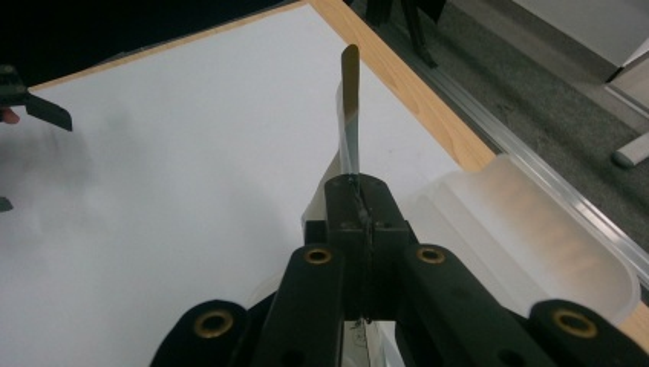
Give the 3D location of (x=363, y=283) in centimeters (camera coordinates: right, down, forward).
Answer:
(1.0, 2.5, 8.2)

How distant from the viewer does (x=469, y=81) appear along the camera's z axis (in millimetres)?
1273

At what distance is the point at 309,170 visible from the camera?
1.165ft

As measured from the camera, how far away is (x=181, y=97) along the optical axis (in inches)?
16.02

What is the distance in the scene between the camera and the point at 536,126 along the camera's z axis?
45.94 inches

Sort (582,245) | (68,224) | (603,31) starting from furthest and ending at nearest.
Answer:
(603,31), (68,224), (582,245)

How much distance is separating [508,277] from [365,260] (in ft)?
0.704

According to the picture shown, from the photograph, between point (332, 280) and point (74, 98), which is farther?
point (74, 98)

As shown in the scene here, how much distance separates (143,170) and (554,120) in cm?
132.6

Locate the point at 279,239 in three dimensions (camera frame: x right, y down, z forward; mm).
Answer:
(-42, 54, 317)

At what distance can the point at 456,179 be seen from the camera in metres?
0.288

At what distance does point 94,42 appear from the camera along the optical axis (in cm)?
102.7

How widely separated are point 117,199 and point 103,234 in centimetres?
3.8

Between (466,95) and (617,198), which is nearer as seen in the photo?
(617,198)

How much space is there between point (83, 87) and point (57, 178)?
0.433 feet

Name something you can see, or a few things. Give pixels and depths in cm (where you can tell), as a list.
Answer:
- container [538, 246]: 26.0 cm
- packet [349, 100]

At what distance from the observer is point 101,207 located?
13.12 inches

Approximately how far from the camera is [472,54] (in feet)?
4.415
